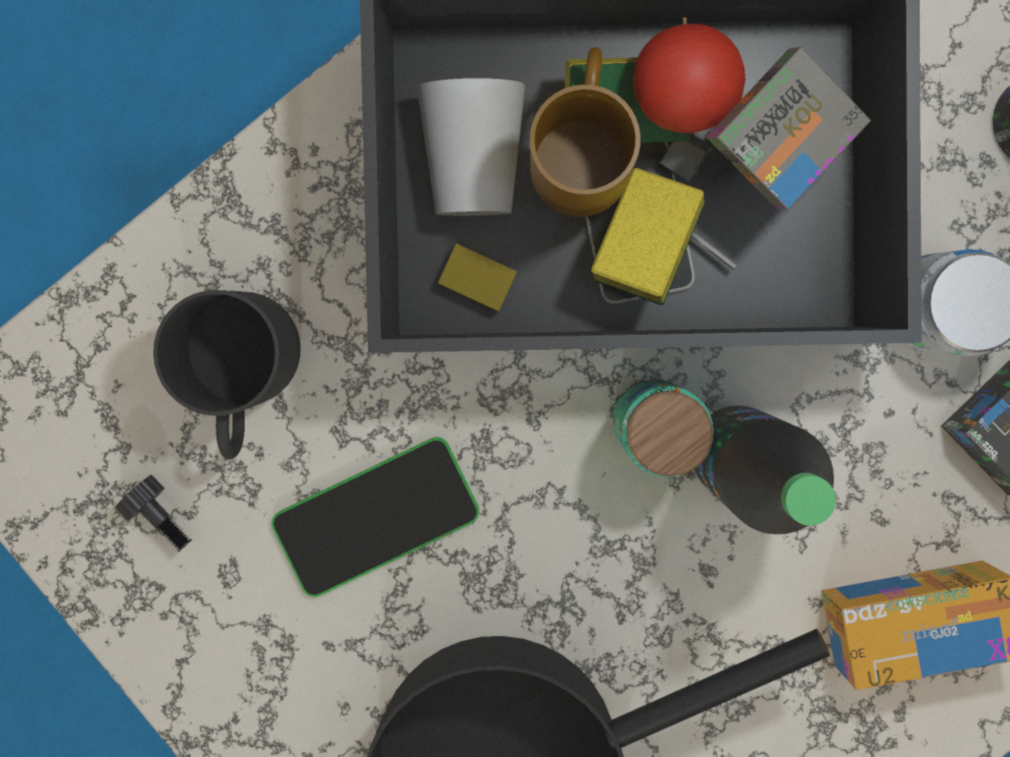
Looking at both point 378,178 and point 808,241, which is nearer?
point 378,178

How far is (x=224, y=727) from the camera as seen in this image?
4.030ft

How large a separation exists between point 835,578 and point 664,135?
1.254ft

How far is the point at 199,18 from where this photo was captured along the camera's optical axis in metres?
1.885

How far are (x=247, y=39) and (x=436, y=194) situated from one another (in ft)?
2.736

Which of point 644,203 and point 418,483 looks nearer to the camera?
point 644,203

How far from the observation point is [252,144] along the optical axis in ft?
3.956

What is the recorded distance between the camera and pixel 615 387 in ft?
3.978

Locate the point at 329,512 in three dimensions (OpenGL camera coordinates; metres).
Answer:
(-0.140, -0.107, -1.211)

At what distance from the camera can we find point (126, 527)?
1221mm

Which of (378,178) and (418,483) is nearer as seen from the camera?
(378,178)

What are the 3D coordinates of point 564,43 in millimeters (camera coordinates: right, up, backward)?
(47, 265, -1197)

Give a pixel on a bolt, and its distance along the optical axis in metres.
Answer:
(151,510), 1.193 metres

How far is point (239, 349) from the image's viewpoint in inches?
47.62

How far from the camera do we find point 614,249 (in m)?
1.106

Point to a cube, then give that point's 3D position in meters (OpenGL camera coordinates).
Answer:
(686, 156), at (0.139, 0.170, -1.161)

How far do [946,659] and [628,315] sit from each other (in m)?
0.357

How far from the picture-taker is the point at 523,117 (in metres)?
1.200

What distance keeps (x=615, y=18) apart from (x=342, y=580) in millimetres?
492
